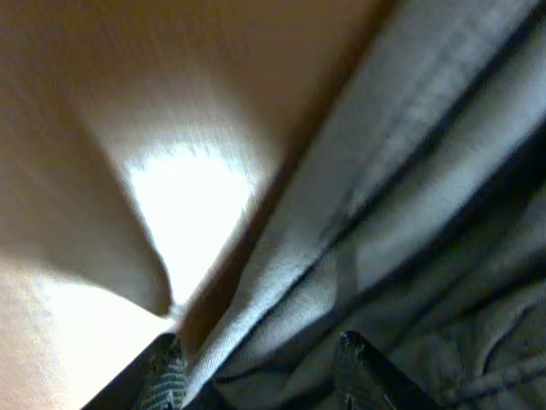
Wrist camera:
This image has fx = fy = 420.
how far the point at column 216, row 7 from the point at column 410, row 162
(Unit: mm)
Close to 57 mm.
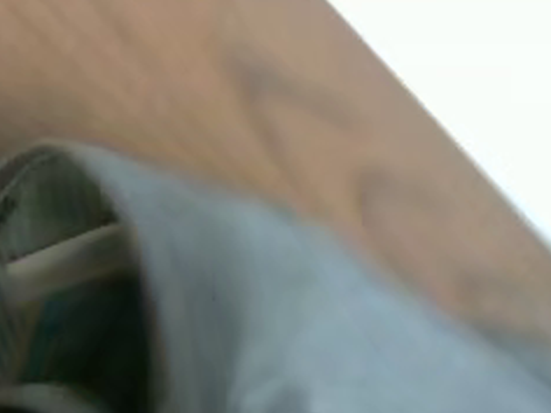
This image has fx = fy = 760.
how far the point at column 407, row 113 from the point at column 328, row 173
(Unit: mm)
Close to 111 mm.
